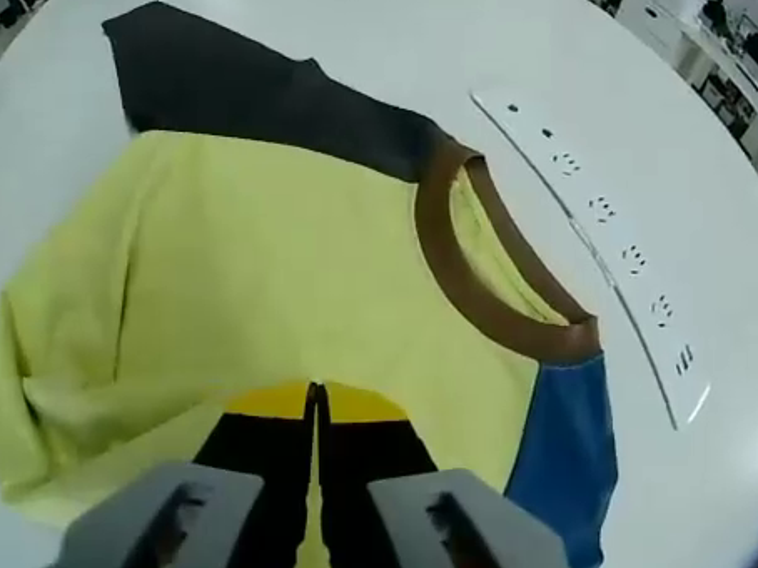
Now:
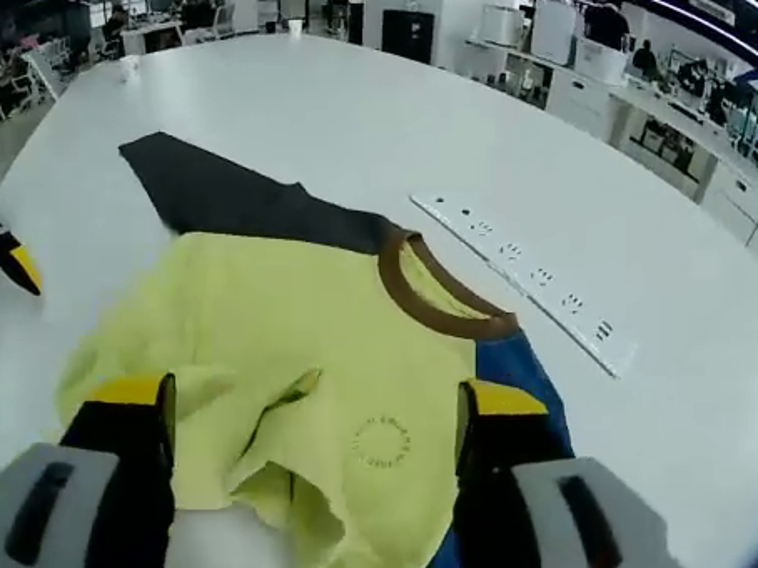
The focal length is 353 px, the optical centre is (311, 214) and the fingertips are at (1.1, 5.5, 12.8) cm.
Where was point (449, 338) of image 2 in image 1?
[505, 350]
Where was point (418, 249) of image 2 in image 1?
[479, 184]
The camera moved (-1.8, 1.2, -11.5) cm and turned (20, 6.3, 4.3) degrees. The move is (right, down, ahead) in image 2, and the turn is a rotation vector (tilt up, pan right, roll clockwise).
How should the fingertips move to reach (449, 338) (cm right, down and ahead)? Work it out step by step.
Same point in image 1: (505, 350)
Lens distortion: large, but it has little effect on this depth
Corrected for the turn = (505, 350) rotated by (-20, -6.3, -4.3) degrees = (508, 488)
Disparity in y = 488 - 338 = 150 px
Pixels from centre = 488 - 214 = 274 px
Depth = (focal length × move down - pixels from centre × move ahead) / disparity = (353 × 1.2 - 274 × (-11.5)) / 150 = (423.6 - (-3151)) / 150 = 3574.6 / 150 = 23.8 cm
Right of the camera ≈ 10.4 cm
Down from the camera ≈ 9.2 cm
From the fingertips = (right, down, depth) - fingertips = (10.4, 9.2, 23.8) - (1.1, 5.5, 12.8) = (9.3, 3.7, 11.0) cm
Between the fingers? no
